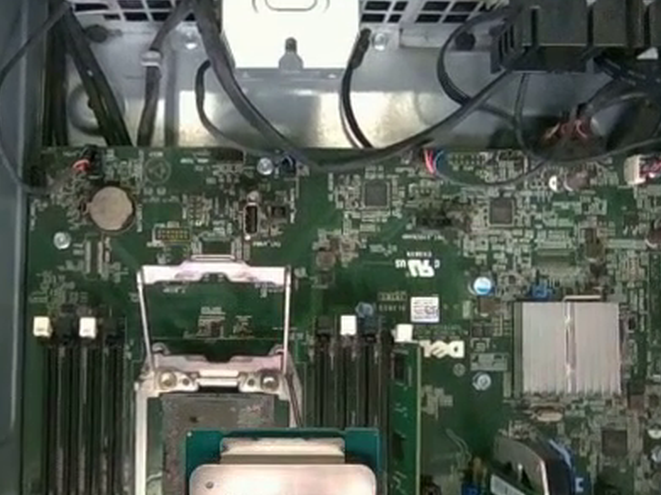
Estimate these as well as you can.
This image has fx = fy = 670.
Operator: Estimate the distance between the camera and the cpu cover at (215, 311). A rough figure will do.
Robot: 31 centimetres.
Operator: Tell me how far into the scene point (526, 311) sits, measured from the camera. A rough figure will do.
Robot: 31 centimetres.
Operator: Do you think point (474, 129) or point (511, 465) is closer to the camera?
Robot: Point (511, 465).
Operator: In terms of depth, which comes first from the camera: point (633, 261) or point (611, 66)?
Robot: Point (611, 66).
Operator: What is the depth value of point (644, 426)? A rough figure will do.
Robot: 32 centimetres.
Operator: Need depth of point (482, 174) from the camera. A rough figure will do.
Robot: 33 centimetres.
